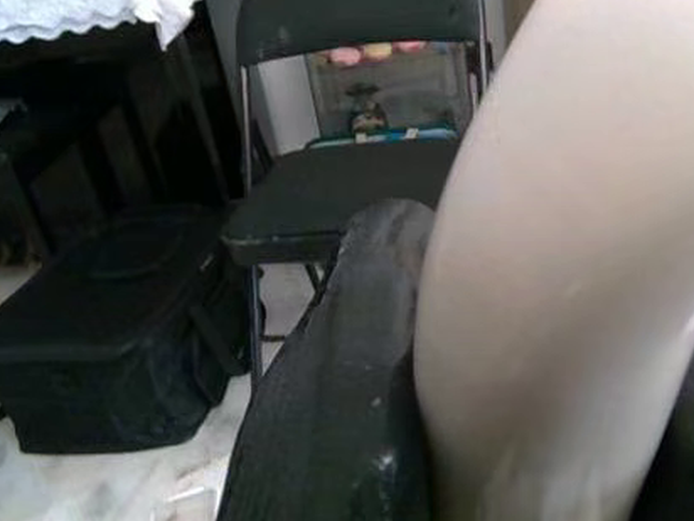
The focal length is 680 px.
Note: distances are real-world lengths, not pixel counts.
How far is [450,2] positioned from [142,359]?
715 mm

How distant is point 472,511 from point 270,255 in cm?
86.1

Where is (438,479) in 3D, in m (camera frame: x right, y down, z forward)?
(0.009, 0.020, 0.063)

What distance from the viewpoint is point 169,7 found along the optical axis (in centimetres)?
116.6

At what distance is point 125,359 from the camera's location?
1.028 meters

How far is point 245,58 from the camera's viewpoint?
1.058m

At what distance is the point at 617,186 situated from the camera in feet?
0.197

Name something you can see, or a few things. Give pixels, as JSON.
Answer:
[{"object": "cream dustpan handle", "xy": [597, 209]}]

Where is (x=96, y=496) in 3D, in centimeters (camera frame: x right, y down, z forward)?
(-38.5, 36.1, 108.2)

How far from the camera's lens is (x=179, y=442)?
1.136 meters

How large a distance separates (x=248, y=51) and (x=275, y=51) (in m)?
0.043

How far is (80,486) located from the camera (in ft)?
3.620

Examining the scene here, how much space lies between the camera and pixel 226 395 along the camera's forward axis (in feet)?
3.997

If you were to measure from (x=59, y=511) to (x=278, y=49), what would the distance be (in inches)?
31.02

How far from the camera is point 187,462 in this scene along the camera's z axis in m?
1.102

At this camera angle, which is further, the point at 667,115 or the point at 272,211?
the point at 272,211
